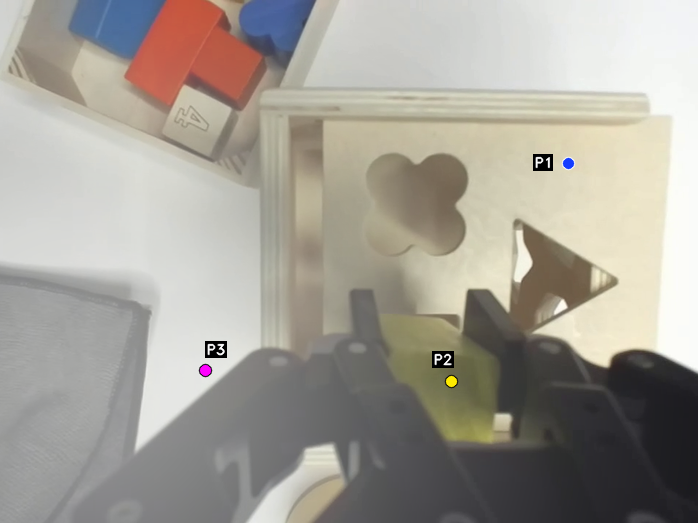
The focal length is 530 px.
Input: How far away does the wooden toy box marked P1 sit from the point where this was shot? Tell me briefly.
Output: The camera is 210 mm from the wooden toy box marked P1.
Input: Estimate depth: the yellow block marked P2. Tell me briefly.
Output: Roughly 139 mm from the viewpoint.
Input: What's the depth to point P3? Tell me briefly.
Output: Roughly 343 mm from the viewpoint.
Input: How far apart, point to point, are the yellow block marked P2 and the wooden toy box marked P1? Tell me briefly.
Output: Straight line: 114 mm.
